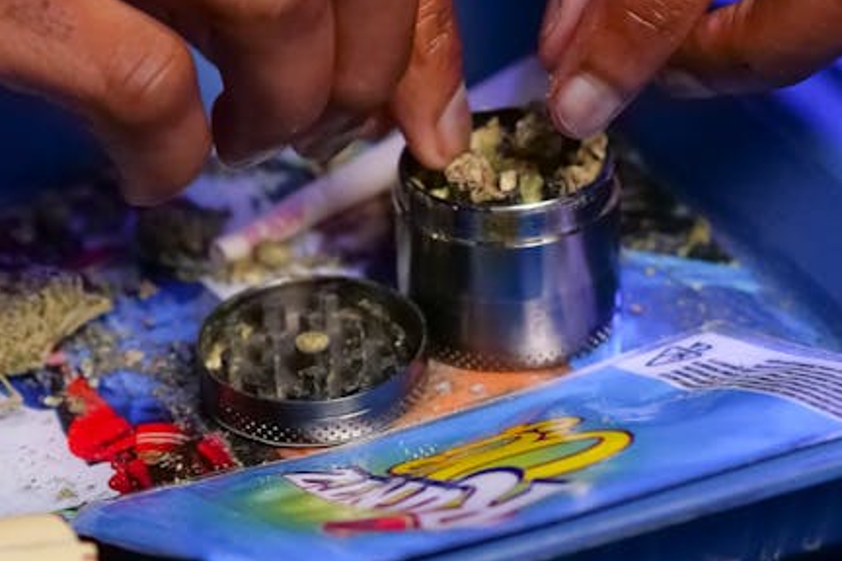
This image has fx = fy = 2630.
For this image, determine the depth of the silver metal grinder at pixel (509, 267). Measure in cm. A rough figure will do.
47 centimeters.
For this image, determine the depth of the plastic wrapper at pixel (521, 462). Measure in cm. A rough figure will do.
40 centimeters.
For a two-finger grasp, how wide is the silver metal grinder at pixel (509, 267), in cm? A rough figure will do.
4 centimeters.
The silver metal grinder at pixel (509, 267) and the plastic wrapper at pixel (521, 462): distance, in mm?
76 millimeters.
